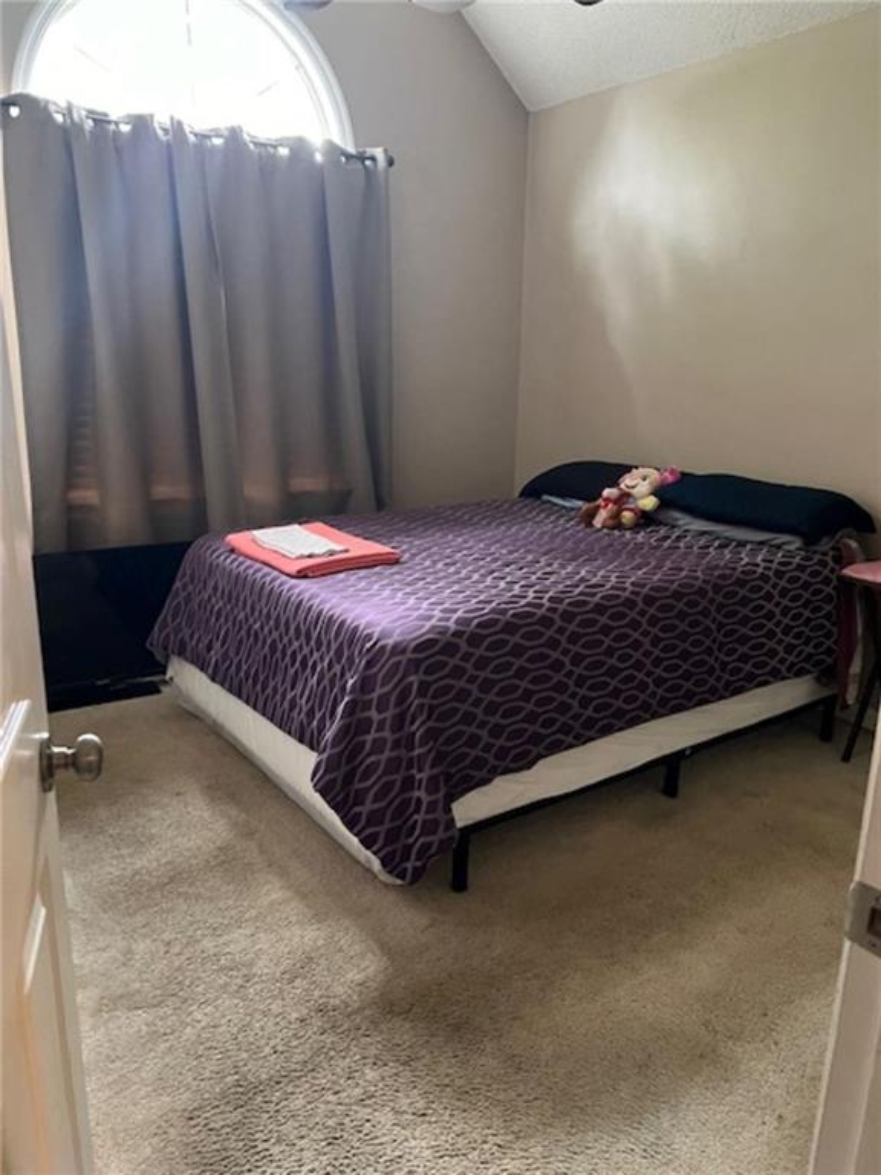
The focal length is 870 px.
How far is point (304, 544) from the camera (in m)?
2.79
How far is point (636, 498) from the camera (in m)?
3.26
